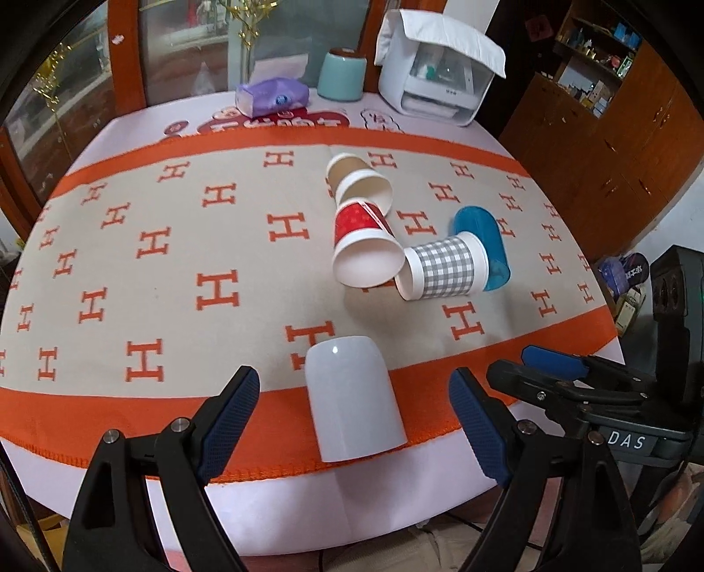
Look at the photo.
Operator: Longest side of the red paper cup at column 368, row 257 — how long?
a: 8.9 cm
b: 3.2 cm
c: 14.9 cm
d: 5.3 cm
Robot: a
Operator: How much jaw opening does the red paper cup at column 368, row 257 require?
a: 3.7 cm
b: 6.2 cm
Robot: b
Operator: Edge to edge, how wide is the white glossy cup at column 357, row 422?
a: 4.1 cm
b: 14.4 cm
c: 9.5 cm
d: 6.2 cm
Robot: d
Operator: As seen in the photo, which lies farther from the camera: the white glossy cup at column 357, row 422 or the red paper cup at column 368, row 257?
a: the white glossy cup
b: the red paper cup
Robot: b
